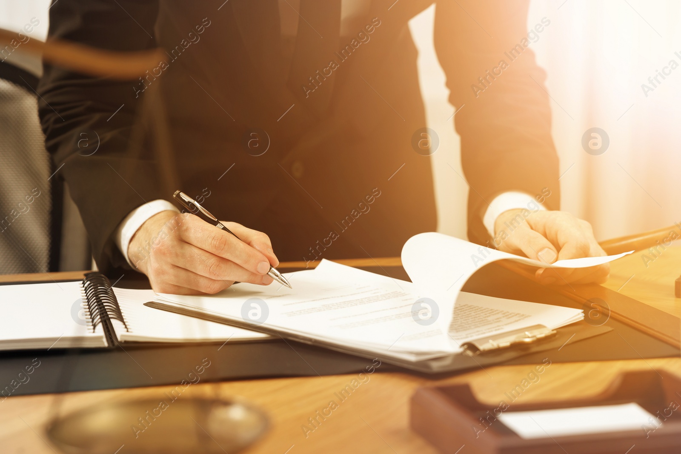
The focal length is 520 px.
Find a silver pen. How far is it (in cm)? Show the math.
Pixel: (218, 224)
Endpoints: (175, 192), (292, 287)
Size in the image = √((292 − 175)² + (287 − 192)²) = 151 px
Real size ≈ 15.2 cm
Depth = focal length × real size ÷ size in the image = 520 × 15.2 ÷ 151 = 52.3 cm
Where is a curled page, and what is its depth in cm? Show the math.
Pixel: (459, 265)
Endpoints: (406, 269), (630, 252)
Size in the image = √((630 − 406)² + (269 − 252)²) = 225 px
Real size ≈ 18.6 cm
Depth = focal length × real size ÷ size in the image = 520 × 18.6 ÷ 225 = 43.0 cm
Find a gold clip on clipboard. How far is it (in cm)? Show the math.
Pixel: (507, 340)
Endpoints: (464, 349), (554, 330)
Size in the image = √((554 − 464)² + (349 − 330)²) = 92 px
Real size ≈ 6.4 cm
Depth = focal length × real size ÷ size in the image = 520 × 6.4 ÷ 92 = 36.2 cm
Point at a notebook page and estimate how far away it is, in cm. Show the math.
Pixel: (168, 323)
Endpoints: (122, 312), (267, 336)
Size in the image = √((267 − 122)² + (336 − 312)²) = 147 px
Real size ≈ 11.0 cm
Depth = focal length × real size ÷ size in the image = 520 × 11.0 ÷ 147 = 38.9 cm
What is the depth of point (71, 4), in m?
0.777
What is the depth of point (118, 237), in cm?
64.9
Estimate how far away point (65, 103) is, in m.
0.747
